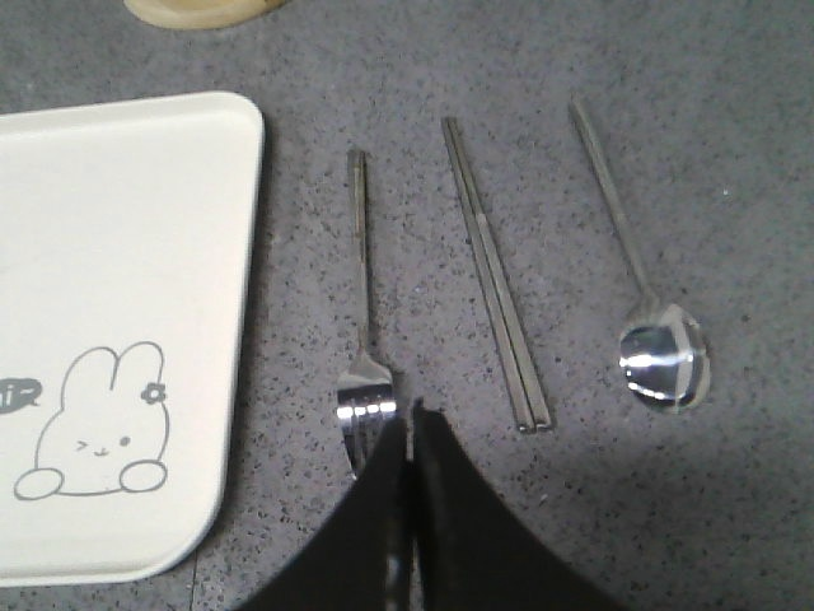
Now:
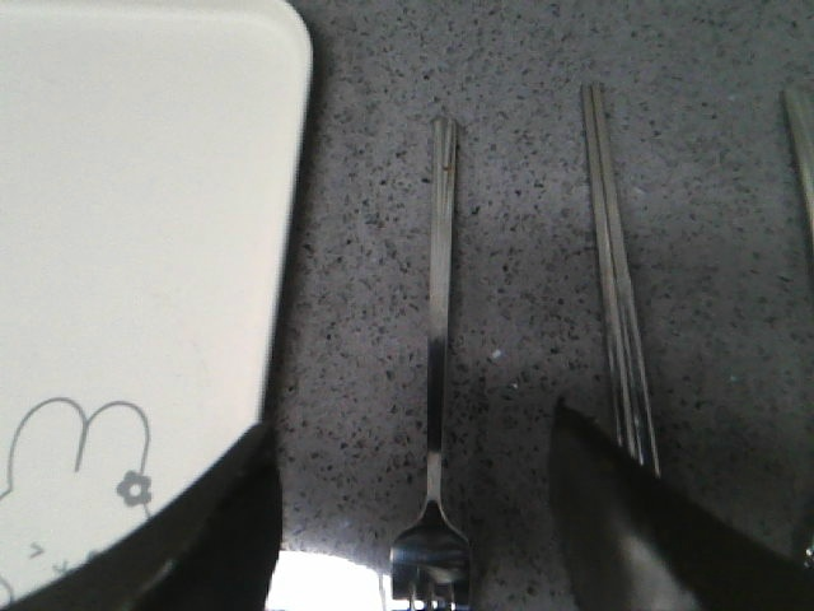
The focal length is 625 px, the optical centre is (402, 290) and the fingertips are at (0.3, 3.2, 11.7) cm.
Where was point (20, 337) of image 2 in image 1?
[68, 315]
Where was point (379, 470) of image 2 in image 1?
[328, 355]
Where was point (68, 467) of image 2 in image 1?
[105, 388]
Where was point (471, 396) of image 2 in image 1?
[388, 301]
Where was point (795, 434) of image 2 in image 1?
[607, 285]
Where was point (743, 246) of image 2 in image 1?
[556, 188]
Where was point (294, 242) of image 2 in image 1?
[260, 232]
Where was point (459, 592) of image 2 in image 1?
[387, 401]
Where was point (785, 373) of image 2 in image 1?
[595, 253]
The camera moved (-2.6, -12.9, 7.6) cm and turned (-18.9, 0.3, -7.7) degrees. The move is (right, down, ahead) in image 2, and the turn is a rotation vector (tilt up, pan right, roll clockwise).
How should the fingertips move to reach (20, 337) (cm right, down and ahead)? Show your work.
Same point in image 1: (68, 315)
Lens distortion: small
Without the rotation = (68, 315) rotated by (18.9, -0.3, 7.7) degrees = (59, 55)
Disparity in y = 55 - 337 = -282 px
Pixels from centre = 55 - 290 = -235 px
Depth = (focal length × move down - pixels from centre × move ahead) / disparity = (625 × (-12.9) - (-235) × 7.6) / (-282) = (-8062.5 - (-1786)) / (-282) = -6276.5 / (-282) = 22.3 cm
Right of the camera ≈ -13.5 cm
Down from the camera ≈ 1.7 cm
From the fingertips = (right, down, depth) - fingertips = (-13.5, 1.7, 22.3) - (0.3, 3.2, 11.7) = (-13.8, -1.5, 10.6) cm
Would closing now pinch that exact spot? no
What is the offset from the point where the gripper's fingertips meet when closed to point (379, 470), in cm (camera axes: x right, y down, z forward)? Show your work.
Same point in image 1: (328, 355)
Lens distortion: small
Without the rotation = (328, 355) rotated by (18.9, -0.3, 7.7) degrees = (329, 136)
Disparity in y = 136 - 470 = -334 px
Pixels from centre = 136 - 290 = -154 px
Depth = (focal length × move down - pixels from centre × move ahead) / disparity = (625 × (-12.9) - (-154) × 7.6) / (-334) = (-8062.5 - (-1170.4)) / (-334) = -6892.1 / (-334) = 20.6 cm
Right of the camera = (x - centre x) × depth / focal length = (379 - 402) × 20.6 / 625 = -0.8 cm
Down from the camera = (y - centre y) × depth / focal length = (470 - 290) × 20.6 / 625 = 5.9 cm
From the fingertips = (right, down, depth) - fingertips = (-0.8, 5.9, 20.6) - (0.3, 3.2, 11.7) = (-1.1, 2.7, 8.9) cm
Would closing now pinch that exact spot? no
